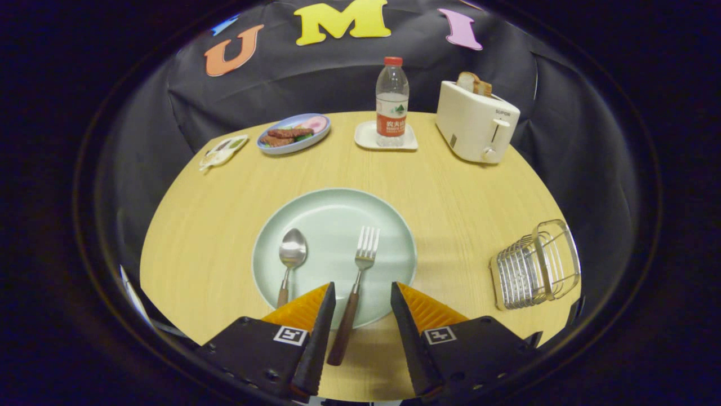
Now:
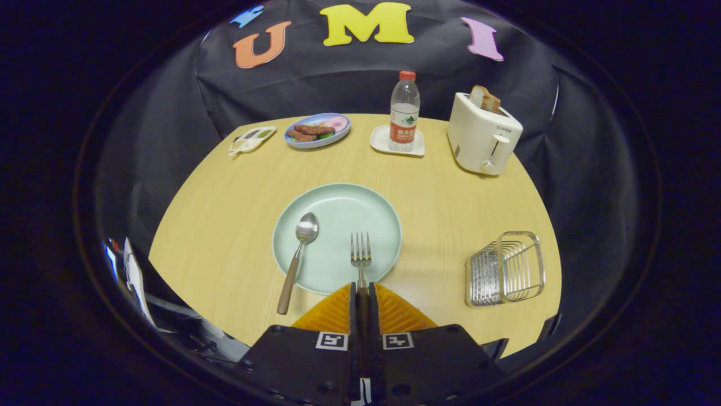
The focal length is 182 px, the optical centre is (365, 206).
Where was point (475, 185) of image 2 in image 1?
[477, 175]
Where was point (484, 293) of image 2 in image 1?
[516, 294]
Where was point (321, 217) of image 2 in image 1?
[309, 233]
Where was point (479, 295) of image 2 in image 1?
[510, 297]
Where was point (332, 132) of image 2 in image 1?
[311, 133]
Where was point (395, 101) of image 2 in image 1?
[380, 91]
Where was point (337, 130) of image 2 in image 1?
[315, 131]
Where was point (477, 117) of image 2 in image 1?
[473, 101]
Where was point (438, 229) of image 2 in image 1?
[452, 231]
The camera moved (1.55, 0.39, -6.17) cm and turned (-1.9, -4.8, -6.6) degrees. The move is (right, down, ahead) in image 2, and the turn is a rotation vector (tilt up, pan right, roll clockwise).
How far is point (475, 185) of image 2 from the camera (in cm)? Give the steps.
In image 1: (477, 175)
Lens distortion: too large to triangulate
Depth by eye: about 34.9 cm
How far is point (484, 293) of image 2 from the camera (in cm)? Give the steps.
In image 1: (516, 294)
Lens distortion: too large to triangulate
Depth by eye: about 17.3 cm
